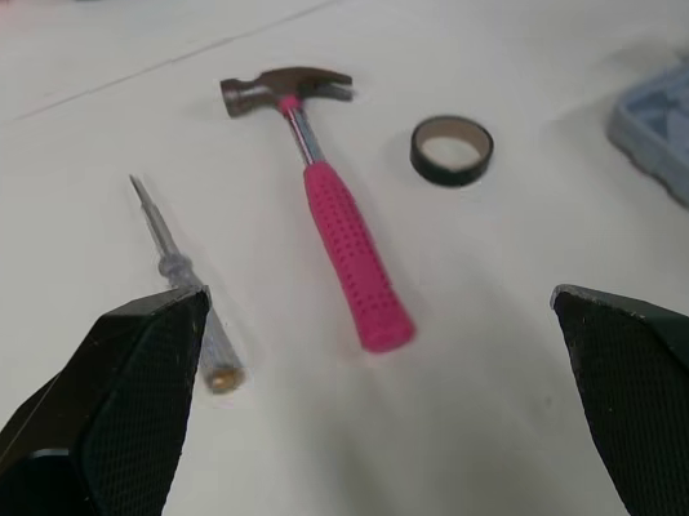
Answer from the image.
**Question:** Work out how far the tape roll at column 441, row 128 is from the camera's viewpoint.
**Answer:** 0.275 m

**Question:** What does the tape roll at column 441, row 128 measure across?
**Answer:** 0.043 m

